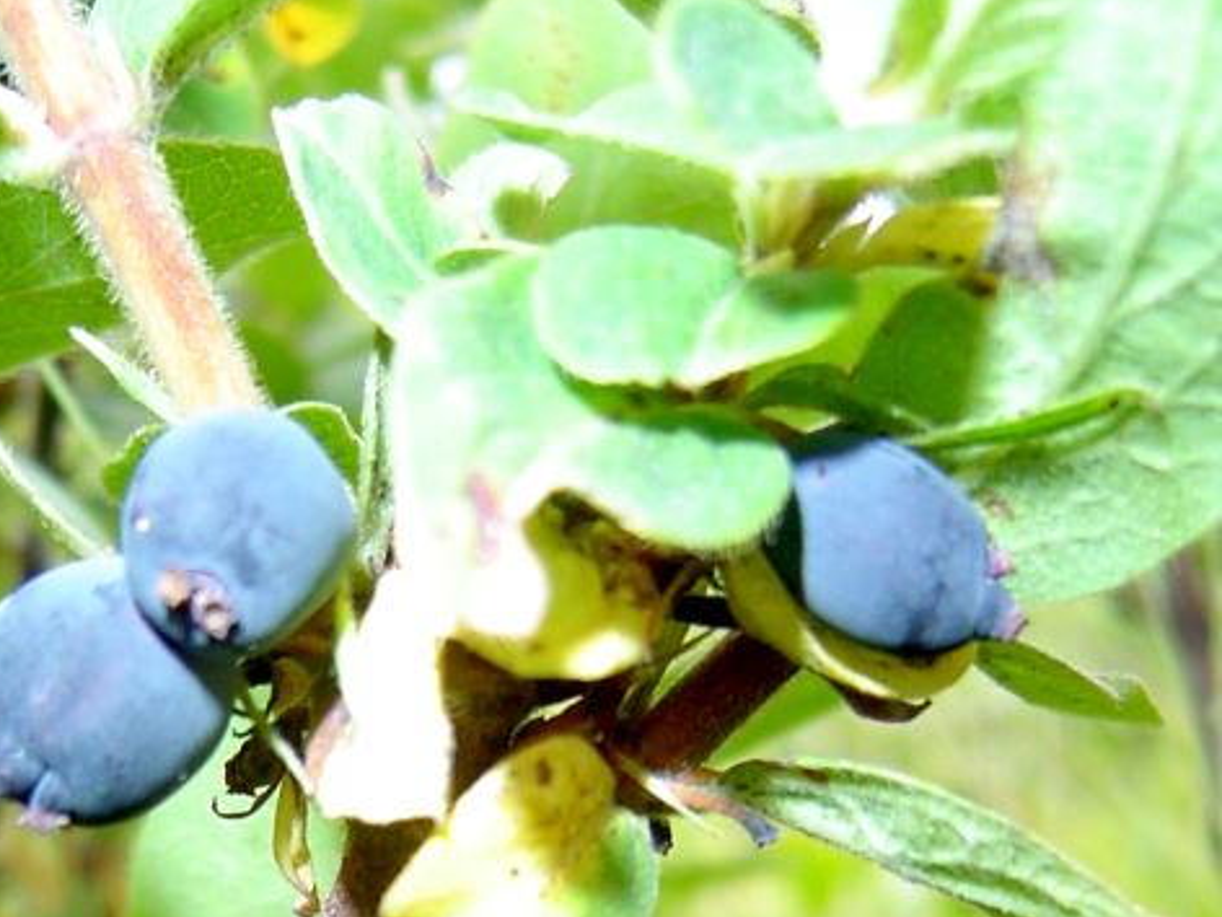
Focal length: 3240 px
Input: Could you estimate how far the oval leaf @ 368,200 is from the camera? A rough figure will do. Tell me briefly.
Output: Roughly 14 cm.
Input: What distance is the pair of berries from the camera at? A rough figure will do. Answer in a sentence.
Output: The depth is 13 cm.
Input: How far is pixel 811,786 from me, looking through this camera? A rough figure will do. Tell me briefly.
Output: Looks like 14 cm.
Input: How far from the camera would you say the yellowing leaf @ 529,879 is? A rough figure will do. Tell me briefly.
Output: Roughly 14 cm from the viewpoint.
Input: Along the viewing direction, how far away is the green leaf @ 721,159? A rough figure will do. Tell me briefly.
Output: Roughly 12 cm from the viewpoint.
